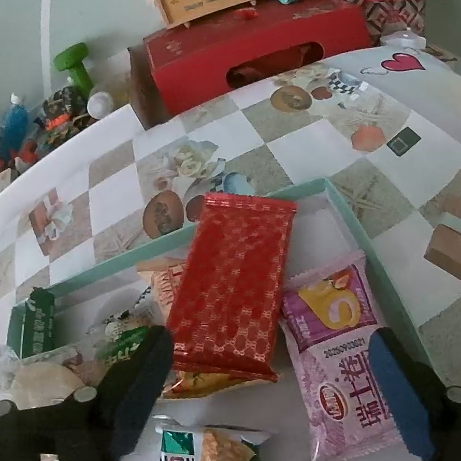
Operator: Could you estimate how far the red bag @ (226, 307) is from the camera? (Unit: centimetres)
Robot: 15.6 cm.
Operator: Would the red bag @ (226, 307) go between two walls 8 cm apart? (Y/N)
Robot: Y.
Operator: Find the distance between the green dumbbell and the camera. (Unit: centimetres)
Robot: 42.6 cm.
